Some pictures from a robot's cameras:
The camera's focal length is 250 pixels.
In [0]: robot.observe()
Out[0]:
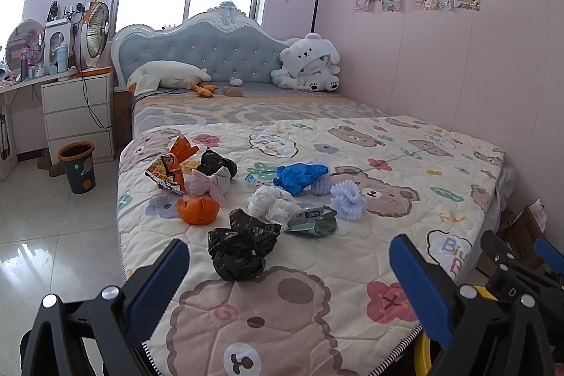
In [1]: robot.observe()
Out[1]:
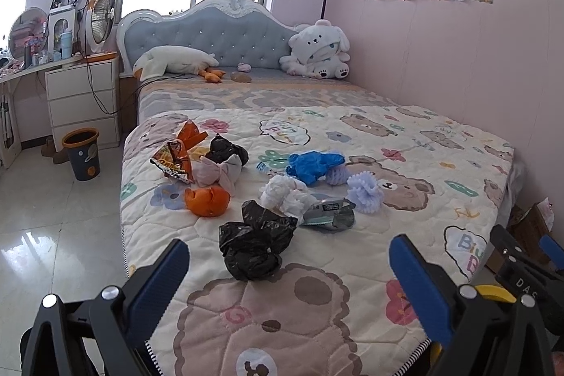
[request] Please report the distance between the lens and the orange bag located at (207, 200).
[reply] The orange bag located at (207, 200) sits 33.4 centimeters from the camera.
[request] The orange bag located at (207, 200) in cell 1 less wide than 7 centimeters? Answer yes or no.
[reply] Yes.
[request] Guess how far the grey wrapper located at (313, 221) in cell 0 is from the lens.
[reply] Looking through the camera, the grey wrapper located at (313, 221) in cell 0 is about 36.3 centimeters away.
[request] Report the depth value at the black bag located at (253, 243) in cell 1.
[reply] As far as I can tell, the black bag located at (253, 243) in cell 1 is 24.9 centimeters from the camera.
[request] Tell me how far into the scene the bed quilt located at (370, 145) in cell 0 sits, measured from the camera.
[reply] The camera is separated from the bed quilt located at (370, 145) in cell 0 by 90.8 centimeters.
